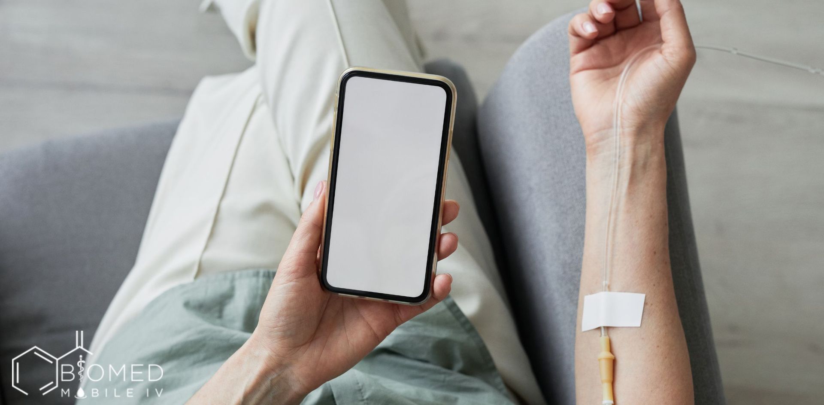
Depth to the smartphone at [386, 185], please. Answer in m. 0.444 metres from the camera.
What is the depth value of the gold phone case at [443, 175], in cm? Somewhere near 44.0 centimetres.
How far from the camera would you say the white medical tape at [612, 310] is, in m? Approximately 0.505 metres.
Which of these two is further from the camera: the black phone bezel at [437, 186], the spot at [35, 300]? The spot at [35, 300] sits farther back.
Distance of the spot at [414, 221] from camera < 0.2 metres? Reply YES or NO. NO
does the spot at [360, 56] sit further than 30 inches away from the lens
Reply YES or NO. NO
